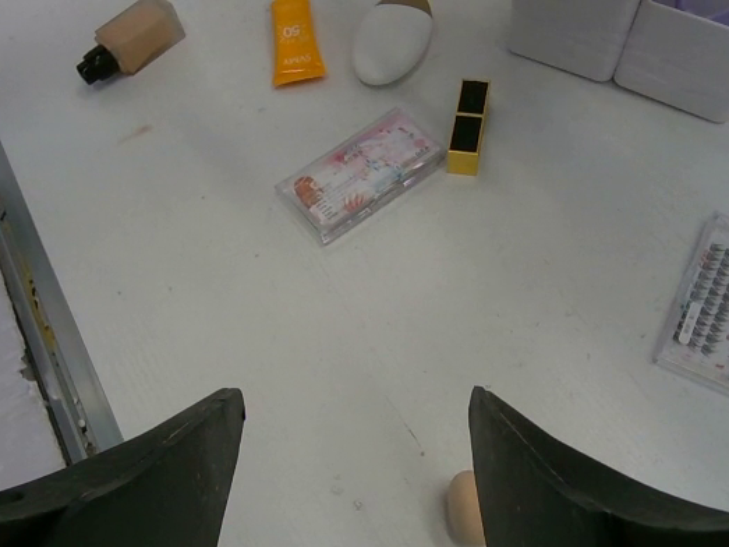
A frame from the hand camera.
In the gripper's forward direction, the gap from the tips to the sponge at <462, 507> measures 3.1 cm.
In the gripper's forward direction, the gap from the tips to the palette at <357, 173> measures 26.7 cm.
The sponge at <462, 507> lies to the gripper's right.
